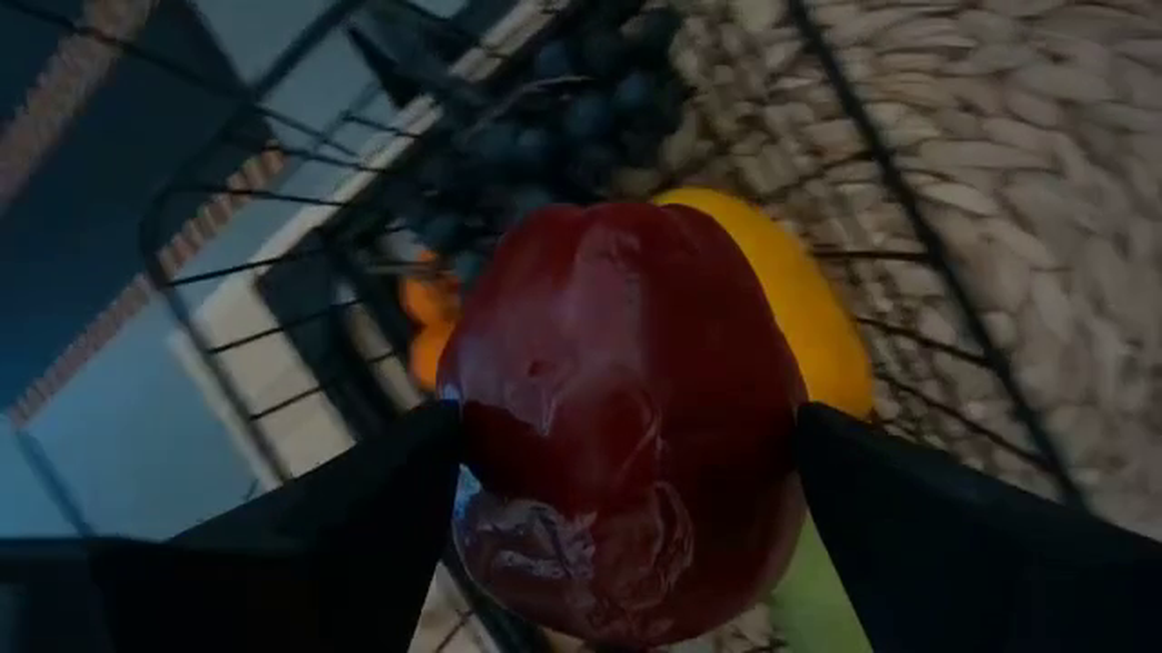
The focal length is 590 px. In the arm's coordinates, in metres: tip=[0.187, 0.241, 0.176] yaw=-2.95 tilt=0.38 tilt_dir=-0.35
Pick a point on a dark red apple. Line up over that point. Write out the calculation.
Dark red apple: at (620, 372)
Going straight down, the gripper lands at: (639, 433)
Gap right in the picture ≈ 0.001 m
Gap up in the picture ≈ 0.016 m
Picture right, in the arm's axes = (cos(yaw), sin(yaw)) = (cos(-2.95), sin(-2.95)) = (-0.982, -0.190)
Picture up, in the arm's axes = (-sin(yaw), cos(yaw)) = (0.190, -0.982)
Move = gap right × picture right + gap up × picture up = 0.001 × (-0.982, -0.190) + 0.016 × (0.190, -0.982) = (0.002, -0.016) m
Target = tip + move = (0.187, 0.241) + (0.002, -0.016) = (0.189, 0.225) m
Length of the move = √(0.002² + (-0.016)²) = 0.016 m
Lined up already (within 0.02 m)? 0.016 < 0.02, so yes
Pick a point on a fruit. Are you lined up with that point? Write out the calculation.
Fruit: at (812, 318)
Going straight down, the gripper lands at: (639, 433)
Gap right in the picture ≈ 0.034 m
Gap up in the picture ≈ 0.007 m
Picture right, in the arm's axes = (cos(yaw), sin(yaw)) = (cos(-2.95), sin(-2.95)) = (-0.982, -0.190)
Picture up, in the arm's axes = (-sin(yaw), cos(yaw)) = (0.190, -0.982)
Move = gap right × picture right + gap up × picture up = 0.034 × (-0.982, -0.190) + 0.007 × (0.190, -0.982) = (-0.032, -0.013) m
Target = tip + move = (0.187, 0.241) + (-0.032, -0.013) = (0.155, 0.228) m
Length of the move = √((-0.032)² + (-0.013)²) = 0.035 m
Lined up (within 0.02 m)? 0.035 ≥ 0.02, so no
